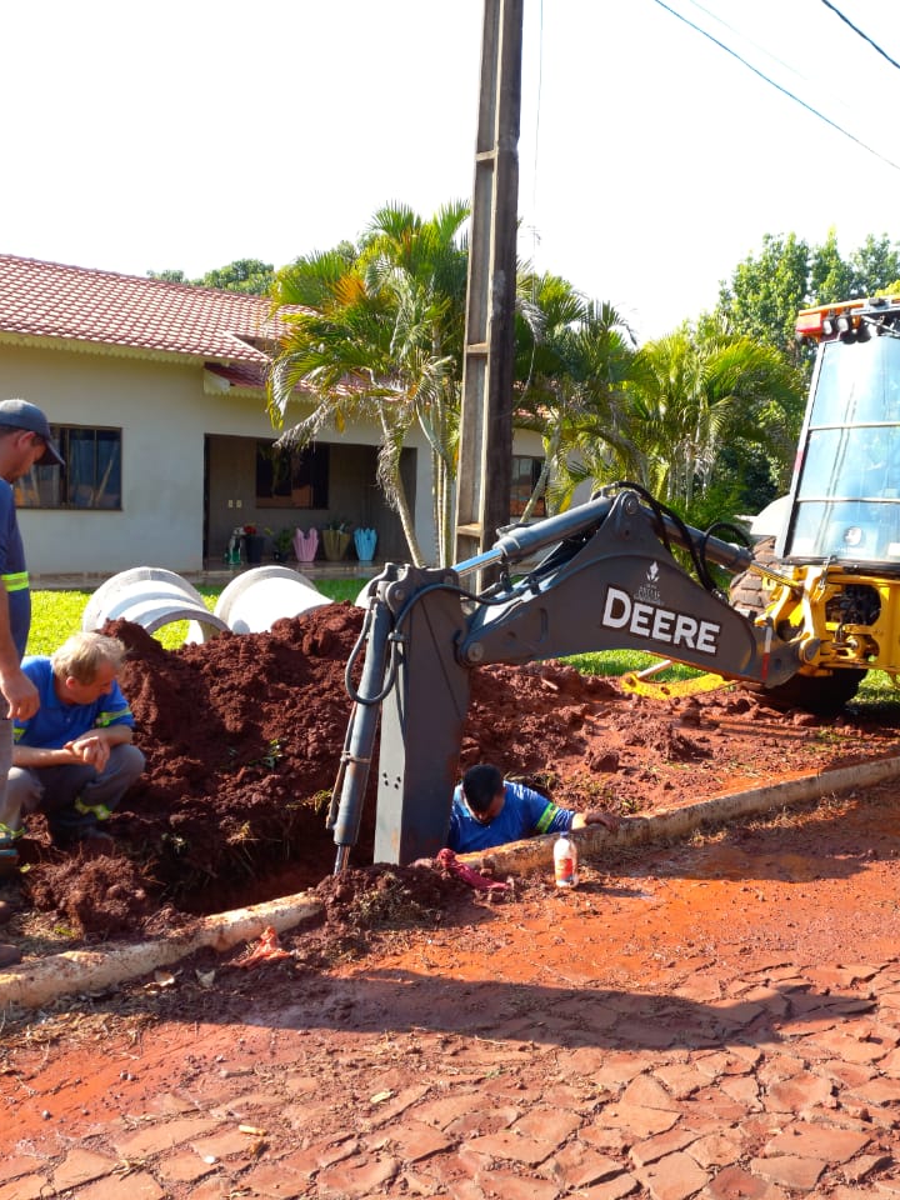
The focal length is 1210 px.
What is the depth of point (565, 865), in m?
5.449
